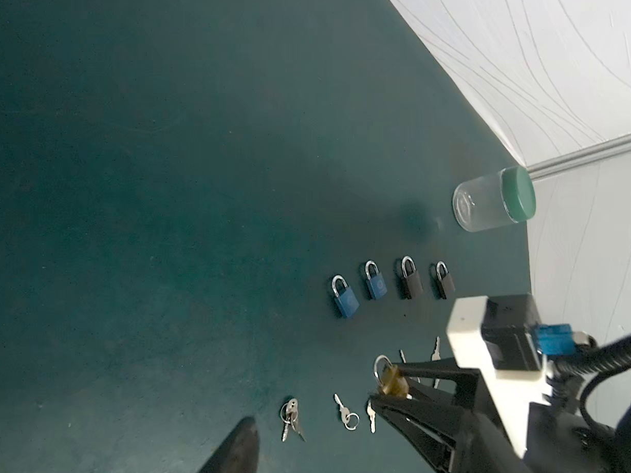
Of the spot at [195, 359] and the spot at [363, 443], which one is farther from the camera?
spot at [363, 443]

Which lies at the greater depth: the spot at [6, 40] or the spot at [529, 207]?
spot at [529, 207]

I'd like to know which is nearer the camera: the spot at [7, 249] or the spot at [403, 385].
spot at [7, 249]

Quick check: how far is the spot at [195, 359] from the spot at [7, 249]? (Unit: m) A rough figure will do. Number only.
0.13

